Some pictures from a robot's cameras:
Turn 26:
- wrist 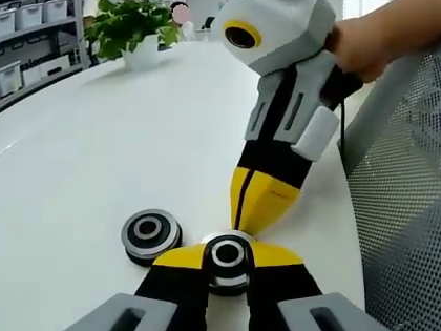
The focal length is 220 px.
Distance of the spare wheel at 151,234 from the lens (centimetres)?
approx. 13.8 centimetres

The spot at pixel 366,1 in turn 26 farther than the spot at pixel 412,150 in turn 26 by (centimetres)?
approx. 344.7 centimetres

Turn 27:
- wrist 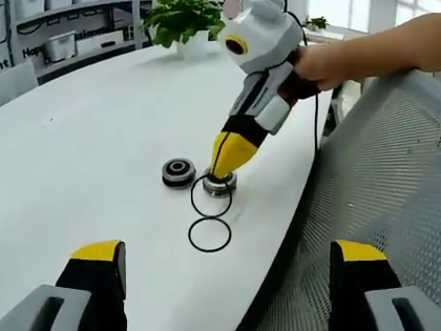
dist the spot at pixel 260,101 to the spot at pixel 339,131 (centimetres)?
approx. 19.3 centimetres

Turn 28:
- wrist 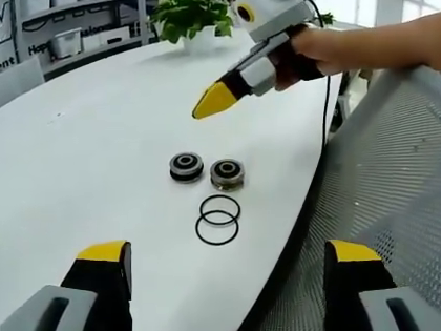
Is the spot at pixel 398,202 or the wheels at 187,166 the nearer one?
the spot at pixel 398,202

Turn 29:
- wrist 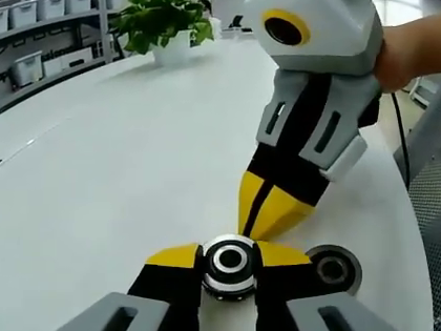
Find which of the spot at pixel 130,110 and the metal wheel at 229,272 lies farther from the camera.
the spot at pixel 130,110

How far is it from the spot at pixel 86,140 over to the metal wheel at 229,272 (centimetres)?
approx. 29.2 centimetres

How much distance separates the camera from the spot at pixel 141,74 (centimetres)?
approx. 65.6 centimetres

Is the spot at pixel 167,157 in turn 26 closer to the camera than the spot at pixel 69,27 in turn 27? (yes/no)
yes

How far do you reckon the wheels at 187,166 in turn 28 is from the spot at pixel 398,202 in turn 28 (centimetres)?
approx. 23.5 centimetres

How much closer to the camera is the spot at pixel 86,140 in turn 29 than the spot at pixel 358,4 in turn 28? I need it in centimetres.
325.6 centimetres

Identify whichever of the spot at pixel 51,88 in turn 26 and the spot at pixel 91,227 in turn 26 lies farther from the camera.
the spot at pixel 51,88 in turn 26

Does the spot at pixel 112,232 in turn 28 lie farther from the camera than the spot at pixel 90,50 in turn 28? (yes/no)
no

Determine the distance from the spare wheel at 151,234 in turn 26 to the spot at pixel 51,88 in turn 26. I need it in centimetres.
approx. 104.9 centimetres

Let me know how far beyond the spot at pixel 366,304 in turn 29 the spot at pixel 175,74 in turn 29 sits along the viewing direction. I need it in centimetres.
approx. 51.5 centimetres

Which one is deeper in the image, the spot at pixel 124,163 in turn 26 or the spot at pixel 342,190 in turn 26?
the spot at pixel 124,163 in turn 26

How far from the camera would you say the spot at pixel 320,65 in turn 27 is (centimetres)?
approx. 20.5 centimetres

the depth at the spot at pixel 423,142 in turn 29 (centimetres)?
approx. 18.2 centimetres

